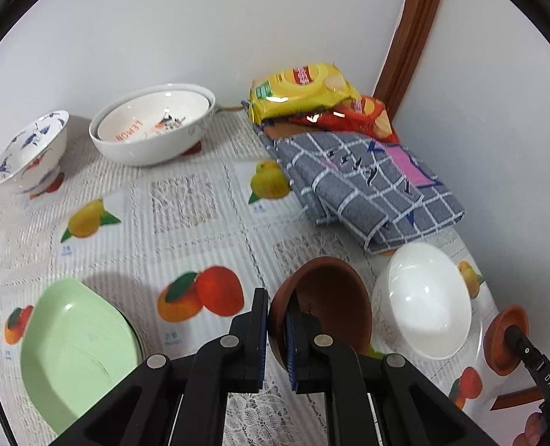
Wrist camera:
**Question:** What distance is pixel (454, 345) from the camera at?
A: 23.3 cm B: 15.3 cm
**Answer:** B

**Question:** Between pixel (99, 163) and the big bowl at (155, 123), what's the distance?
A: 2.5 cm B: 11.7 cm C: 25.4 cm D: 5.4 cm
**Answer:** B

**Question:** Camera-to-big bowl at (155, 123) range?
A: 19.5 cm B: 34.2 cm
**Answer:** B

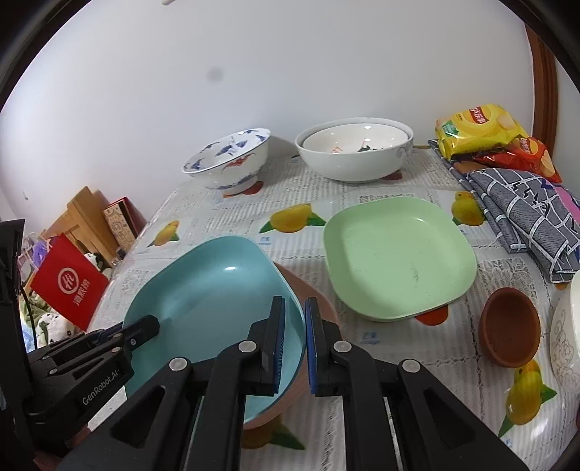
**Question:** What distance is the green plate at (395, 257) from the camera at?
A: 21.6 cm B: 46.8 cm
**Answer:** A

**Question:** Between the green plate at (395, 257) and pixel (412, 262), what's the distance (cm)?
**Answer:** 1.9 cm

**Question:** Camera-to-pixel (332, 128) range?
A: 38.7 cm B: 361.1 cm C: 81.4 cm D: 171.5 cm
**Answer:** A

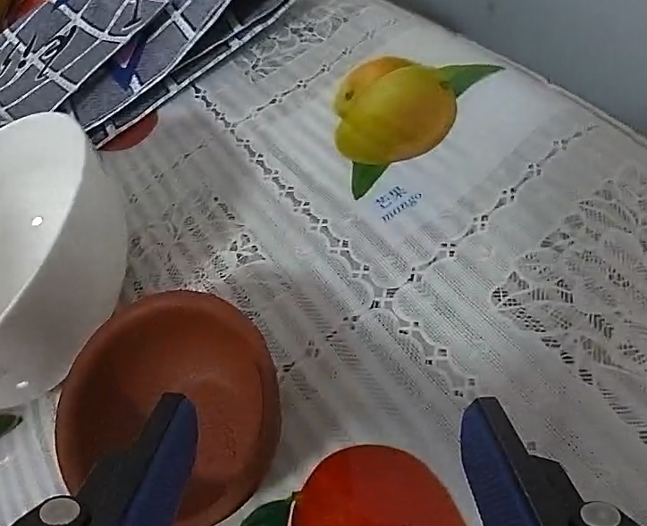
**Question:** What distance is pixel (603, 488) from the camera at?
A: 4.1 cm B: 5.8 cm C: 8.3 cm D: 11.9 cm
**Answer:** D

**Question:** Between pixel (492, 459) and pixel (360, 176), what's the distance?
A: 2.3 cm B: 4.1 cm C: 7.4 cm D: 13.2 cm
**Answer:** D

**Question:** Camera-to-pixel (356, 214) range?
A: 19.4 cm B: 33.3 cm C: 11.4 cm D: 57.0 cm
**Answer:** A

